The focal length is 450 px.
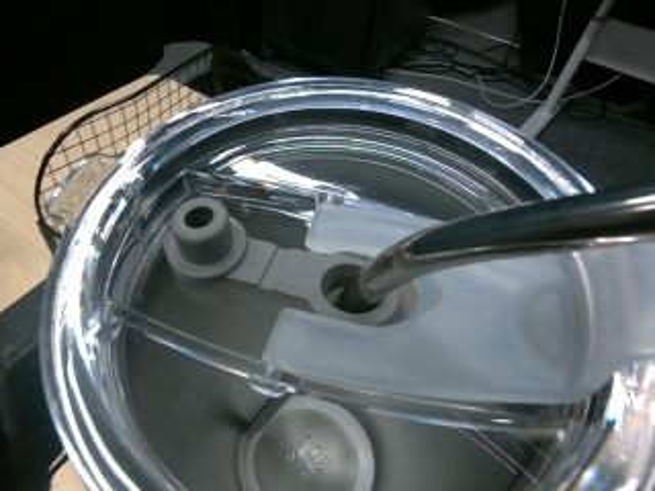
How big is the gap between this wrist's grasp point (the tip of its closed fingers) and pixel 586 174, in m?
1.854

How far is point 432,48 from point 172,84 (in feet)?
6.128

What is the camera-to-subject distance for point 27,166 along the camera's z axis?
0.484m

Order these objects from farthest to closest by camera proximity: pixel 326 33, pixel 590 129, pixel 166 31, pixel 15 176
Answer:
1. pixel 590 129
2. pixel 326 33
3. pixel 166 31
4. pixel 15 176

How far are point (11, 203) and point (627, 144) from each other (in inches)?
82.68

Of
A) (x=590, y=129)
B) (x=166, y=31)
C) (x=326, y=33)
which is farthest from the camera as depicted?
(x=590, y=129)

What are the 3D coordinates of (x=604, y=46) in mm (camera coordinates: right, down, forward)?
(1000, -725, 1705)

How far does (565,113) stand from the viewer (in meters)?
1.960

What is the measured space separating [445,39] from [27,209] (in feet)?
7.386

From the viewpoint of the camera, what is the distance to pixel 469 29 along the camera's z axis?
2.210m

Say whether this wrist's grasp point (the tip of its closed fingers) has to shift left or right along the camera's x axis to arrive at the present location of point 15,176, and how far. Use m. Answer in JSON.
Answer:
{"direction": "left", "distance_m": 0.353}

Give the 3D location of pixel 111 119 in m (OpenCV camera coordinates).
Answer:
(-0.285, -0.166, 0.560)

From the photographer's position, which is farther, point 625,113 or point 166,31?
point 625,113

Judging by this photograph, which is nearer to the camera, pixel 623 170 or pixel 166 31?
pixel 166 31

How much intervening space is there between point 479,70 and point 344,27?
770 millimetres

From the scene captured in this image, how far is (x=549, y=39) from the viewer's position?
1.880m

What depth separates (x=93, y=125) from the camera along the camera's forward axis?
0.543m

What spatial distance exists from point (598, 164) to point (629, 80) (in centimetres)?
47.7

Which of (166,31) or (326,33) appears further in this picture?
(326,33)

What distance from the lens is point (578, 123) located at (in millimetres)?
1916

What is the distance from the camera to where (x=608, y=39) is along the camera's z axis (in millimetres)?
1710

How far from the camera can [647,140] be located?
1896 mm

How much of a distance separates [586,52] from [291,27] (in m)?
1.085

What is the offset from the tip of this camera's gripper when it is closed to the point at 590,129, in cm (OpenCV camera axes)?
(105.8, -47.5, 178.3)

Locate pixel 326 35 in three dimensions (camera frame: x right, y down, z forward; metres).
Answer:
(-0.007, -0.800, 1.697)

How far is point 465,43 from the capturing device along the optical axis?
2243 mm
